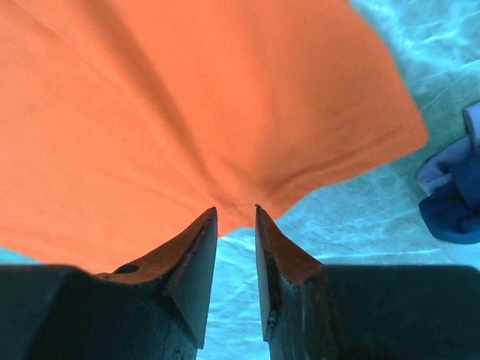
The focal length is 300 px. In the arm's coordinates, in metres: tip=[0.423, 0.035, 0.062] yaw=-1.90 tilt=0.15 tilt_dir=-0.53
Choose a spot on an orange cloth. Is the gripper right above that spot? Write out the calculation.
Orange cloth: pixel (151, 112)
Where the gripper would land: (235, 156)
Gap right in the picture ≈ -0.046 m
Gap up in the picture ≈ 0.032 m
Picture right, in the arm's axes = (cos(yaw), sin(yaw)) = (cos(-1.90), sin(-1.90)) = (-0.323, -0.946)
Picture up, in the arm's axes = (-sin(yaw), cos(yaw)) = (0.946, -0.323)
Move = gap right × picture right + gap up × picture up = -0.046 × (-0.323, -0.946) + 0.032 × (0.946, -0.323) = (0.045, 0.033) m
New position = tip + move = (0.423, 0.035) + (0.045, 0.033) = (0.468, 0.068) m
Distance to move = √(0.045² + 0.033²) = 0.056 m
Lined up (within 0.02 m)? 0.056 ≥ 0.02, so no
